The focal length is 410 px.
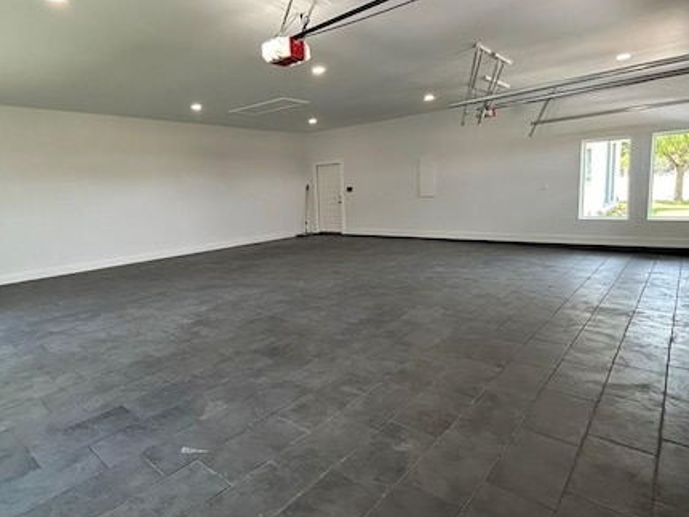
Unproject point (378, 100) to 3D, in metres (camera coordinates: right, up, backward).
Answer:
(0.52, 2.82, -7.35)

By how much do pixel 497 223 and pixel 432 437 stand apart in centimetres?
732

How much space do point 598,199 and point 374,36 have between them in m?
6.09

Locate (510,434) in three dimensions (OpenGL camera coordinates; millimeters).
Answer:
(838, -917, -2380)

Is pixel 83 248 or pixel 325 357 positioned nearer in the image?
pixel 325 357

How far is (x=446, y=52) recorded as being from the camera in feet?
15.7

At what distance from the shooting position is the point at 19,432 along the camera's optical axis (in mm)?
2161

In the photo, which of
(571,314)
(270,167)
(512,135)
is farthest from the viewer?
(270,167)

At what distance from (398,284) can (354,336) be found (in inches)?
81.6

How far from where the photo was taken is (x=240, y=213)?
9627 mm

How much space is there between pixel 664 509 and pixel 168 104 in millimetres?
7156

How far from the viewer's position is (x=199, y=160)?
854cm

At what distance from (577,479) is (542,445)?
244 mm

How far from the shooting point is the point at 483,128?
8.76 meters

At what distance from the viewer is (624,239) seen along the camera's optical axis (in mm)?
7909

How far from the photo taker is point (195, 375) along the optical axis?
292cm

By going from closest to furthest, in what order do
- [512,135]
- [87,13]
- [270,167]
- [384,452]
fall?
[384,452] < [87,13] < [512,135] < [270,167]

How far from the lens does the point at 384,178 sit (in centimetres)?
1013

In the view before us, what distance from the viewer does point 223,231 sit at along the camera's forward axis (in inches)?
364

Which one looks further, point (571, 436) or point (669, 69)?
point (669, 69)

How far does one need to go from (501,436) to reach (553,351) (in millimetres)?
1400

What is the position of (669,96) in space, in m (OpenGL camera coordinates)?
(4.85, 2.51, -7.10)

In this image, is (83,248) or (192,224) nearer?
(83,248)
